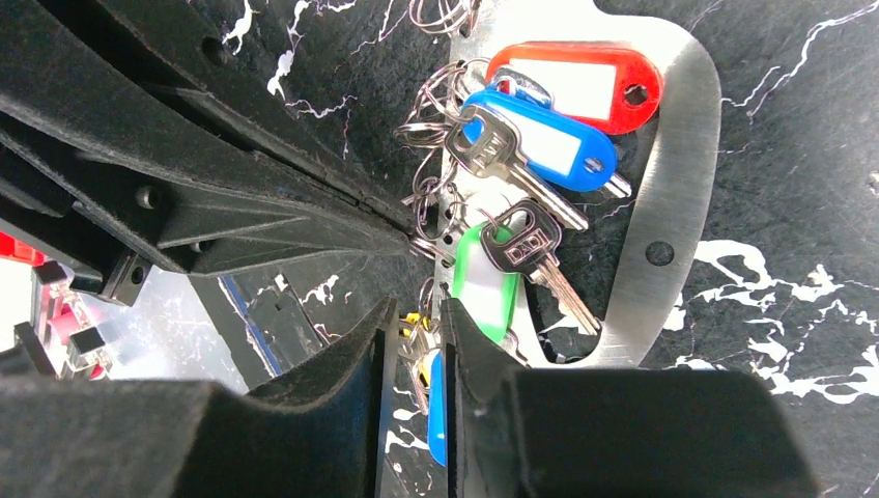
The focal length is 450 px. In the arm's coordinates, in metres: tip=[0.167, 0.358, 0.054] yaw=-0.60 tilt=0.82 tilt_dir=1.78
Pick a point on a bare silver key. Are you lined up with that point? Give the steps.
Bare silver key: pixel (522, 254)
Spot straight below the gripper: (456, 284)
Offset right in the image ~ 0.023 m
Offset up in the image ~ 0.016 m
Image right, in the arm's axes = (cos(yaw), sin(yaw)) = (cos(-0.60), sin(-0.60)) = (0.825, -0.565)
Image up, in the arm's axes = (-sin(yaw), cos(yaw)) = (0.565, 0.825)
Move = offset right * image right + offset up * image up = 0.023 * (0.825, -0.565) + 0.016 * (0.565, 0.825) = (0.028, 0.000) m
New position = tip + move = (0.167, 0.358) + (0.028, 0.000) = (0.195, 0.358) m
Distance to move = sqrt(0.028**2 + 0.000**2) = 0.028 m
Lined up (within 0.02 m)? 0.028 >= 0.02, so no
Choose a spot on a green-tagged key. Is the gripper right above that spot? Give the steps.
Green-tagged key: pixel (483, 287)
Spot straight below the gripper: (456, 284)
Offset right in the image ~ 0.010 m
Offset up in the image ~ 0.001 m
Image right, in the arm's axes = (cos(yaw), sin(yaw)) = (cos(-0.60), sin(-0.60)) = (0.825, -0.565)
Image up, in the arm's axes = (-sin(yaw), cos(yaw)) = (0.565, 0.825)
Move = offset right * image right + offset up * image up = 0.010 * (0.825, -0.565) + 0.001 * (0.565, 0.825) = (0.009, -0.005) m
New position = tip + move = (0.167, 0.358) + (0.009, -0.005) = (0.176, 0.353) m
Distance to move = sqrt(0.009**2 + (-0.005)**2) = 0.010 m
Lined up (within 0.02 m)? 0.010 < 0.02, so yes
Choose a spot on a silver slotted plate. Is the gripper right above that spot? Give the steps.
Silver slotted plate: pixel (679, 184)
Spot straight below the gripper: (456, 284)
Offset right in the image ~ 0.066 m
Offset up in the image ~ 0.044 m
Image right, in the arm's axes = (cos(yaw), sin(yaw)) = (cos(-0.60), sin(-0.60)) = (0.825, -0.565)
Image up, in the arm's axes = (-sin(yaw), cos(yaw)) = (0.565, 0.825)
Move = offset right * image right + offset up * image up = 0.066 * (0.825, -0.565) + 0.044 * (0.565, 0.825) = (0.079, -0.001) m
New position = tip + move = (0.167, 0.358) + (0.079, -0.001) = (0.246, 0.357) m
Distance to move = sqrt(0.079**2 + (-0.001)**2) = 0.079 m
Lined up (within 0.02 m)? 0.079 >= 0.02, so no
